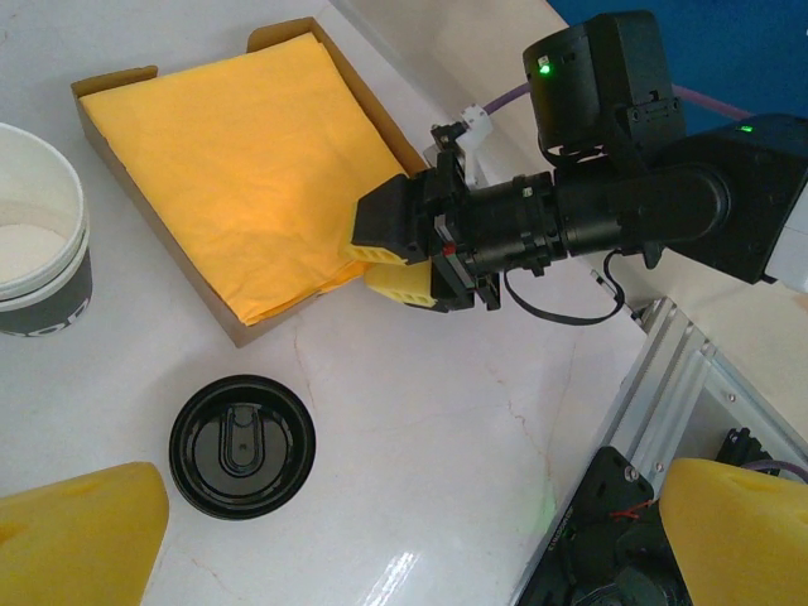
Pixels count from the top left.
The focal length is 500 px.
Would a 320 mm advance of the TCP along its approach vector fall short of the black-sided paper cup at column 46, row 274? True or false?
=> False
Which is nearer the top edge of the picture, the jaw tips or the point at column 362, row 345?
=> The point at column 362, row 345
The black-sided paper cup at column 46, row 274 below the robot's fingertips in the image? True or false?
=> False
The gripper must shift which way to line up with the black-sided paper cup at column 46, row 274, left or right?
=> left
